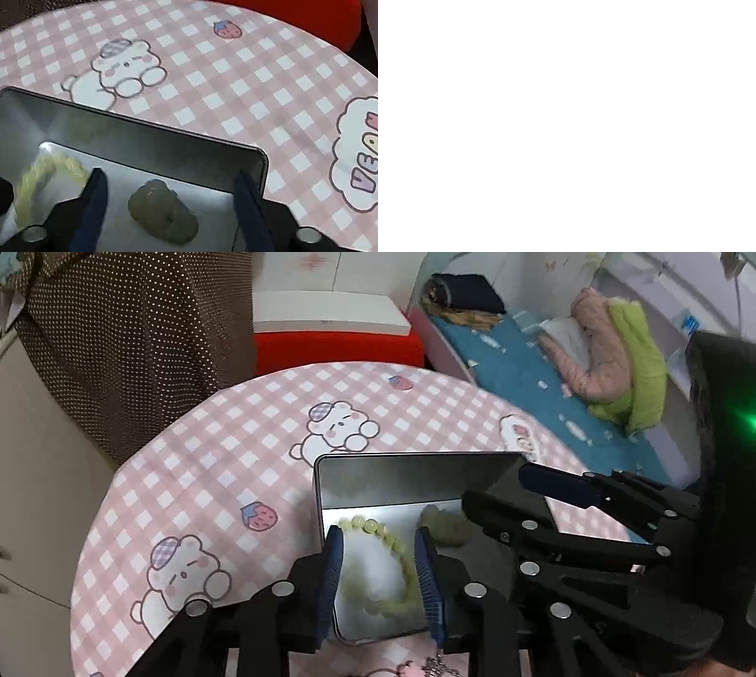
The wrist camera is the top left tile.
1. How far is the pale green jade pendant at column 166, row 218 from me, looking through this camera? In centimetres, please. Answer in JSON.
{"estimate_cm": 16.9}
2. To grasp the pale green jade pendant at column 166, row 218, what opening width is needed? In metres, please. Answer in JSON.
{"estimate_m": 0.028}
